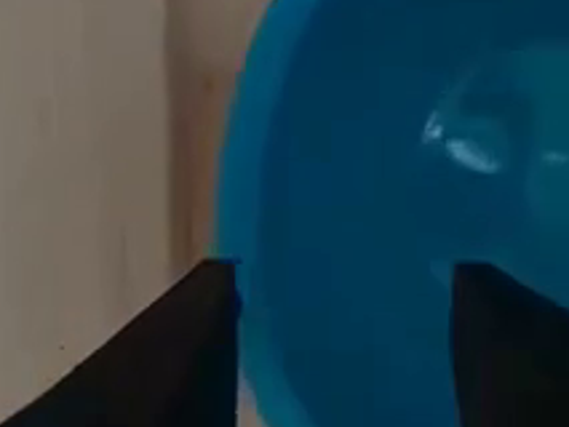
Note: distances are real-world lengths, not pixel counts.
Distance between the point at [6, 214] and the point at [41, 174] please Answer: 1.3cm
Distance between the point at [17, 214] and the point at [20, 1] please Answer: 5.1cm
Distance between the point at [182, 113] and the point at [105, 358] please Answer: 13.7cm
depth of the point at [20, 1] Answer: 20.4cm
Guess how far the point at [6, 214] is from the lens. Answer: 20.8cm
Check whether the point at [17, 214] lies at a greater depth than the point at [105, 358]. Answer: yes
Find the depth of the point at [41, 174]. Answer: 20.8cm
